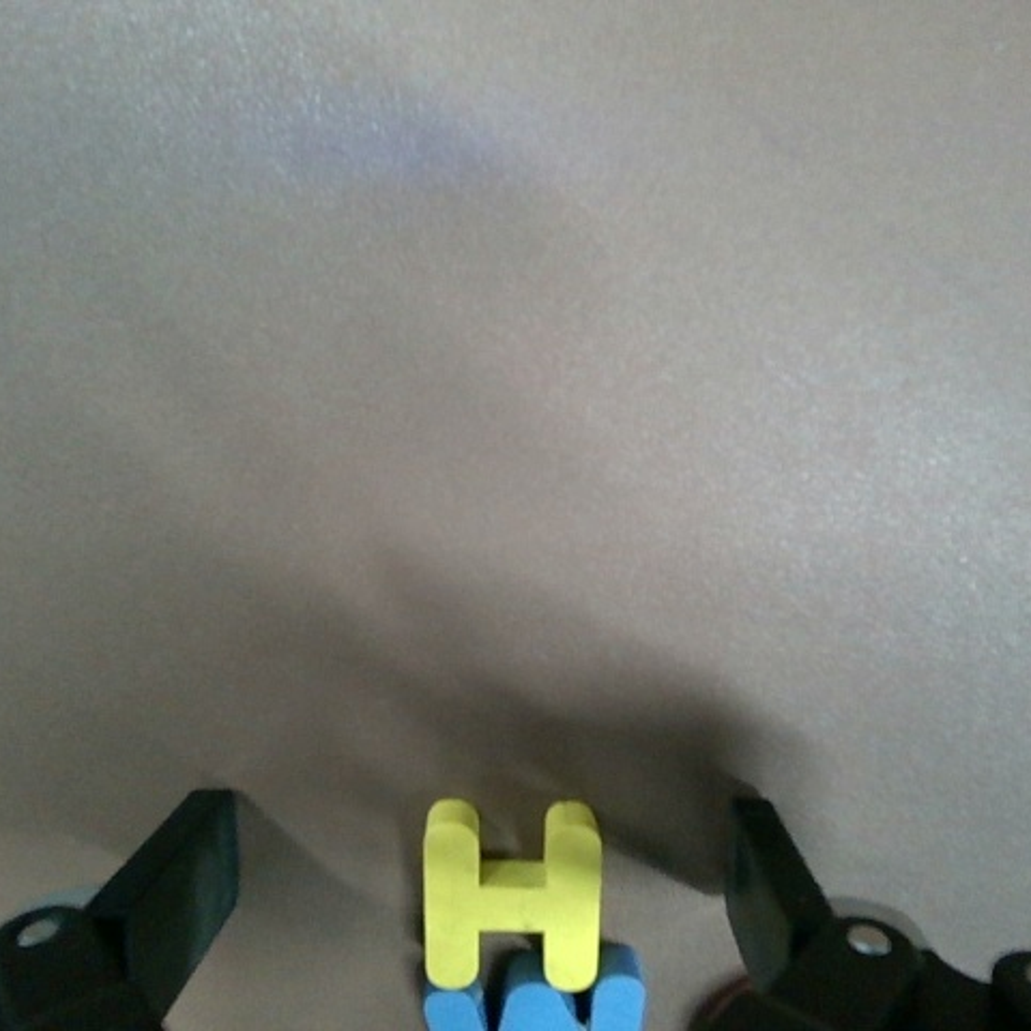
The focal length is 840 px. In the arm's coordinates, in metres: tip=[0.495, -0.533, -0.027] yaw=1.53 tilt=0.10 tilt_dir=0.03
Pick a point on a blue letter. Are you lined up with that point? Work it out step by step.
Blue letter: pixel (527, 1002)
Going straight down, the gripper lands at: (485, 839)
Gap right in the image ≈ 0.009 m
Gap up in the image ≈ -0.014 m
Image right, in the arm's axes = (cos(yaw), sin(yaw)) = (cos(1.53), sin(1.53)) = (0.041, 0.999)
Image up, in the arm's axes = (-sin(yaw), cos(yaw)) = (-0.999, 0.041)
Move = gap right × image right + gap up × image up = 0.009 × (0.041, 0.999) + (-0.014) × (-0.999, 0.041) = (0.014, 0.008) m
New position = tip + move = (0.495, -0.533) + (0.014, 0.008) = (0.509, -0.525) m
Distance to move = √(0.014² + 0.008²) = 0.016 m
Lined up (within 0.02 m)? 0.016 < 0.02, so yes
